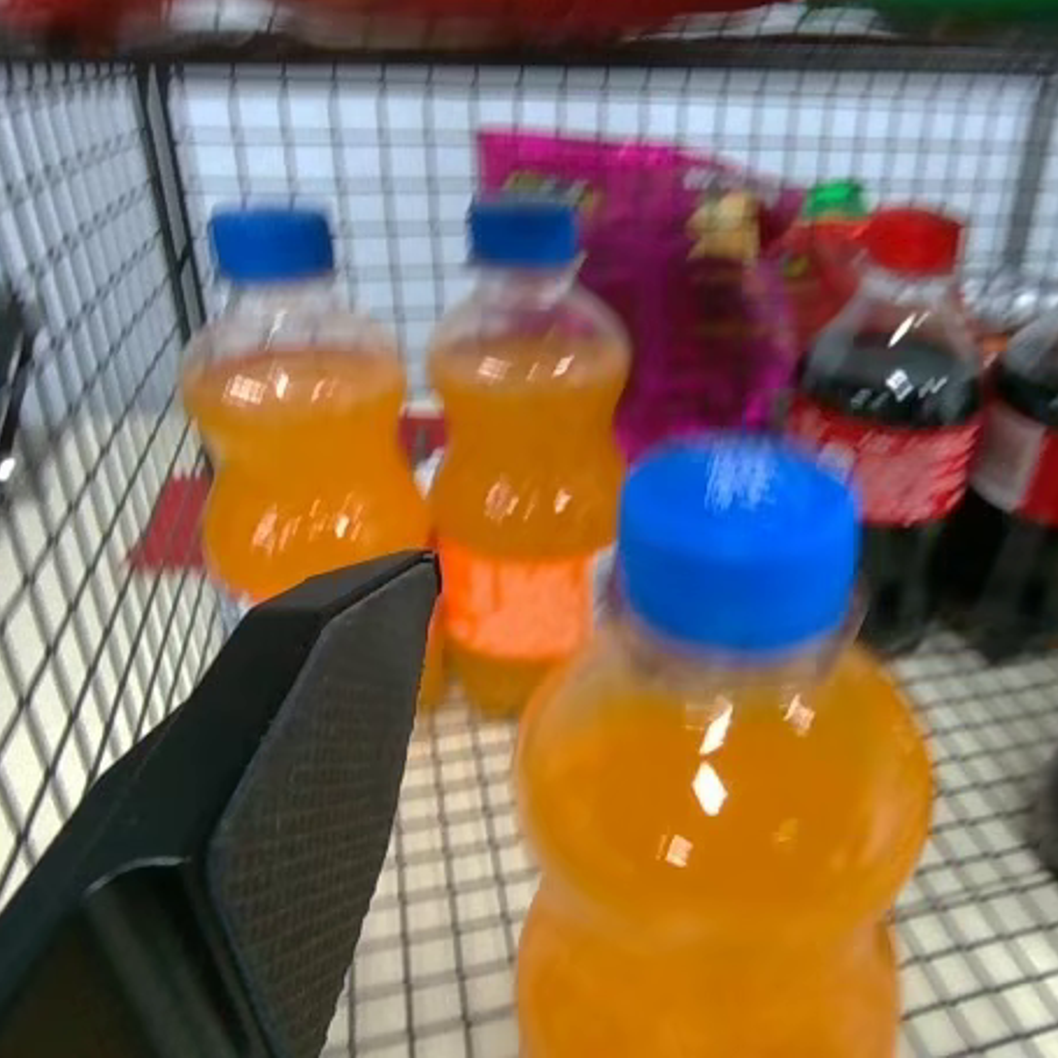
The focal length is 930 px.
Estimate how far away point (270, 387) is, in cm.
24.0
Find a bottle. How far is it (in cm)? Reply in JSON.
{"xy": [721, 766], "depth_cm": 11.0}
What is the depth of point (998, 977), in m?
0.236
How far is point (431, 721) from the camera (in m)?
0.306
